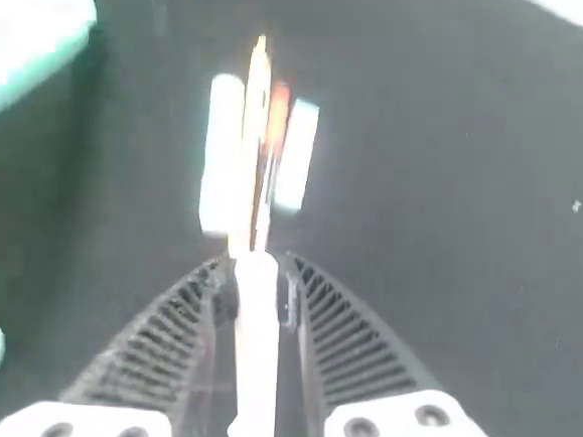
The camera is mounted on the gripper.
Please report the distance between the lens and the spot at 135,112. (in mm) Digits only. 259
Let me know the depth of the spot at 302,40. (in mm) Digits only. 310
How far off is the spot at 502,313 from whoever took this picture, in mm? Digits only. 317
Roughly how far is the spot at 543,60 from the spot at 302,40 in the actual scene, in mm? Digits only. 224
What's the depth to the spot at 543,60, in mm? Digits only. 391
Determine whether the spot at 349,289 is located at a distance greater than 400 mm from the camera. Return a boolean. false
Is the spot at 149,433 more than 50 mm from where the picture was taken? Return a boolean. true
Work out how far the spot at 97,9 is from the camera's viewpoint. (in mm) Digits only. 264
